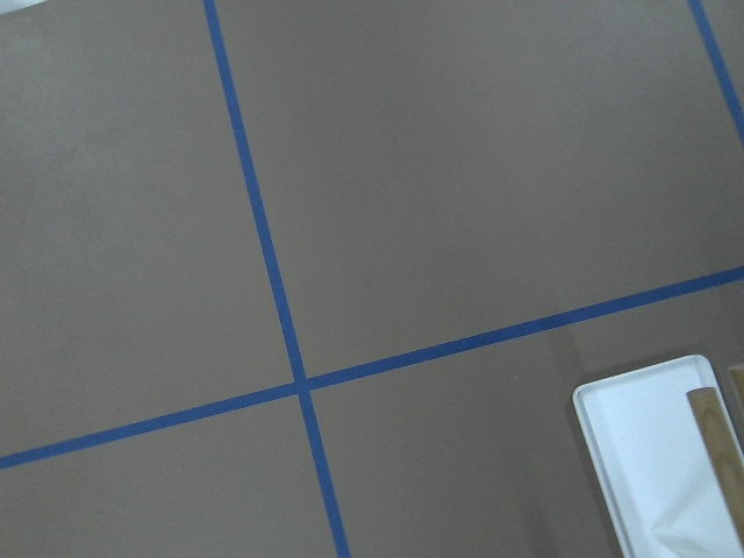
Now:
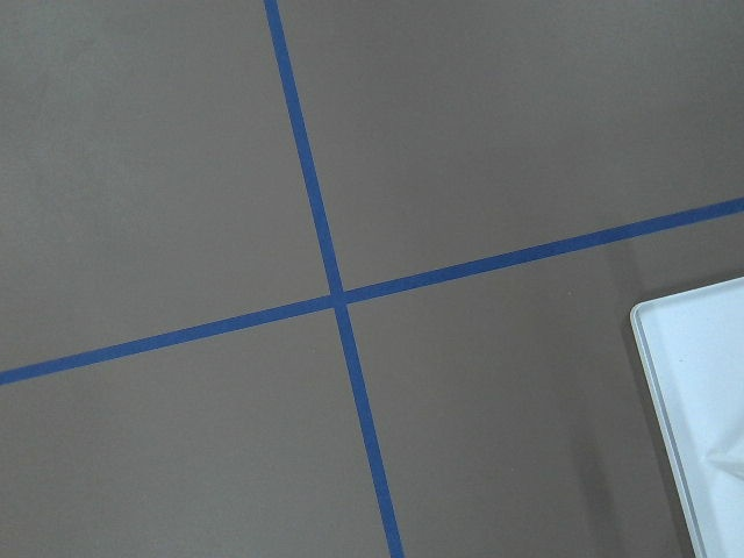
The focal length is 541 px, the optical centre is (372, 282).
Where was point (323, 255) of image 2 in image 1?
[287, 345]
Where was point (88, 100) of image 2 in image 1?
[71, 205]
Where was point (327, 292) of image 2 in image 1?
[291, 379]
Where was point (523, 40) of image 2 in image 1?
[466, 143]
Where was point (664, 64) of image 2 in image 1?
[595, 163]
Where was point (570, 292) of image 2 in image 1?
[516, 375]
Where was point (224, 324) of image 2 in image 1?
[196, 412]
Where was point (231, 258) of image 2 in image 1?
[203, 350]
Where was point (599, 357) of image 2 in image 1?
[545, 436]
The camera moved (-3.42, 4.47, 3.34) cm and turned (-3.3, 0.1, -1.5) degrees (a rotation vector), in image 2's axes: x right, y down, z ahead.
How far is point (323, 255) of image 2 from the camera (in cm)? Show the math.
In image 1: (287, 345)
Lens distortion: small
Corrected for the turn = (287, 345) rotated by (3.3, -0.1, 1.5) degrees = (285, 311)
Disparity in y = 311 − 255 = 56 px
Pixels from centre = 311 − 282 = 29 px
Depth = (focal length × move down − pixels from centre × move ahead) ÷ disparity = (541 × 4.47 − 29 × 3.34) ÷ 56 = (2418.27 − 96.86) ÷ 56 = 2321.41 ÷ 56 = 41.5 cm
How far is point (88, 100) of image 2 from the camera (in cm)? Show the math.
In image 1: (71, 205)
Lens distortion: small
Corrected for the turn = (71, 205) rotated by (3.3, -0.1, 1.5) degrees = (69, 165)
Disparity in y = 165 − 100 = 65 px
Pixels from centre = 165 − 282 = -117 px
Depth = (focal length × move down − pixels from centre × move ahead) ÷ disparity = (541 × 4.47 − (-117) × 3.34) ÷ 65 = (2418.27 − (-390.78)) ÷ 65 = 2809.05 ÷ 65 = 43.2 cm
